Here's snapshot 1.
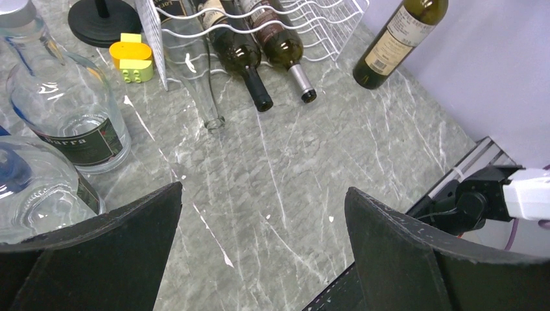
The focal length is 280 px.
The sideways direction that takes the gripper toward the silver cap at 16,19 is left.
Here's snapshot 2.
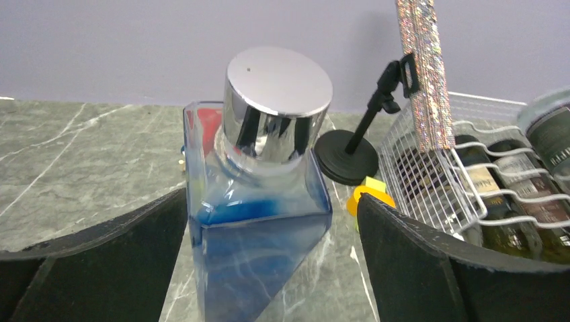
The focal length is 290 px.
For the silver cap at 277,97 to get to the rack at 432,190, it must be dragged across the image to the right.
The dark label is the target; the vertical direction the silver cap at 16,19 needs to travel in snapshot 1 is down.
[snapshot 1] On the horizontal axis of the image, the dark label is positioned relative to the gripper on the left.
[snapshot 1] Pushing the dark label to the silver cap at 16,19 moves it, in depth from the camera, closer
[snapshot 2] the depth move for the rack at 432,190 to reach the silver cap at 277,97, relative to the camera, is closer
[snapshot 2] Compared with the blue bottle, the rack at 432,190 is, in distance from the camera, farther.
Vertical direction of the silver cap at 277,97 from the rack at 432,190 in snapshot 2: up
